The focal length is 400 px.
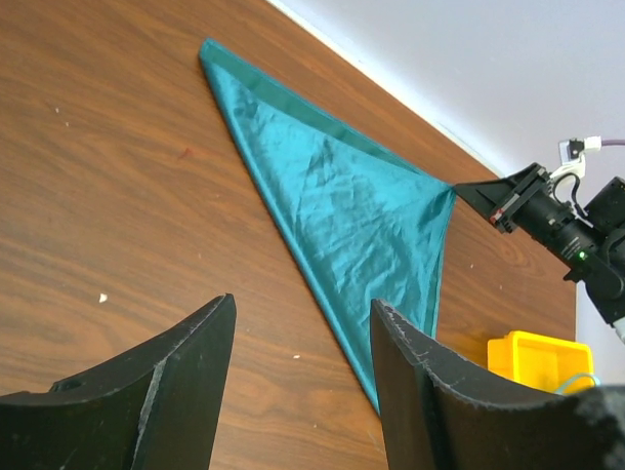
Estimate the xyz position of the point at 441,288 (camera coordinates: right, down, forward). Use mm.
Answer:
(214, 90, 658)

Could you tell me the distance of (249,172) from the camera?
1.727ft

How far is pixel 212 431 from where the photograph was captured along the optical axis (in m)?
0.119

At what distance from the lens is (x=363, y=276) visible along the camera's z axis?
58.1 cm

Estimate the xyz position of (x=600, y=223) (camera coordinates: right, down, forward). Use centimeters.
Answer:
(35.2, -1.4, 47.2)

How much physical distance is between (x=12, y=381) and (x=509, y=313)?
29.34 inches

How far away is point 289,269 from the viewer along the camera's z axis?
20.64 inches

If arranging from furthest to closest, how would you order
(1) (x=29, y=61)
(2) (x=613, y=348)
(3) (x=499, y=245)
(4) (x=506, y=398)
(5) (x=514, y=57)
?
(2) (x=613, y=348) → (3) (x=499, y=245) → (5) (x=514, y=57) → (1) (x=29, y=61) → (4) (x=506, y=398)

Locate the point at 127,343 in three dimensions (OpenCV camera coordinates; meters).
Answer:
(-0.190, 0.111, 0.411)

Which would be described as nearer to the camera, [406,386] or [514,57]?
[406,386]

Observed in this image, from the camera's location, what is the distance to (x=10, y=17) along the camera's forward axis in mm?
424

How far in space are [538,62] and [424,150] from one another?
0.709 ft

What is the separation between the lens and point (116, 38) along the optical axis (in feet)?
1.556

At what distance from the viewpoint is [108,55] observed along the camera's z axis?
465 mm

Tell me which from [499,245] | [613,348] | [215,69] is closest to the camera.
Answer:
[215,69]

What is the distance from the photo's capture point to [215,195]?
1.622 ft

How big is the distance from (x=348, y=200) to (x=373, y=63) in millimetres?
261

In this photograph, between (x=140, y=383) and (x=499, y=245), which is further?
(x=499, y=245)

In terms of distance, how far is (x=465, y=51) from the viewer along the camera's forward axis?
2.041 ft

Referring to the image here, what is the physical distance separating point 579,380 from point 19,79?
955 mm

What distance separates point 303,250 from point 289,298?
67 millimetres

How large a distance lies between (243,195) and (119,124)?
0.160 metres

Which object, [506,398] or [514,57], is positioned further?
[514,57]
